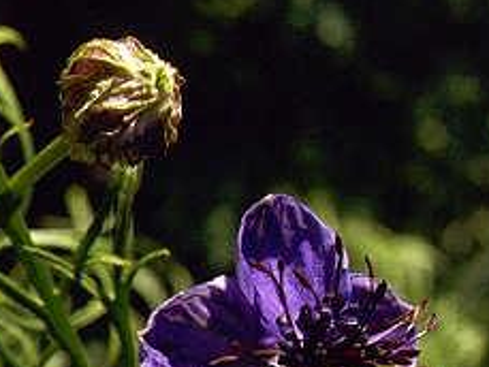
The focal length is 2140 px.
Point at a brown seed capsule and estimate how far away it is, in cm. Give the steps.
Position in the image: (118, 103)
Endpoints: (99, 39), (137, 161)
Size in pixels = sqrt((137 - 99)**2 + (161 - 39)**2) = 128 px
Real size ~ 1.5 cm
Distance = focal length * real size / size in pixels = 2140 * 1.5 / 128 = 25.1 cm
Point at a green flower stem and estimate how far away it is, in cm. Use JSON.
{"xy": [52, 293], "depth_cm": 25.5}
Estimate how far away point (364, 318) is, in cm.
26.5
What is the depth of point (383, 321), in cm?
26.9
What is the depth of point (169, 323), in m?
0.258
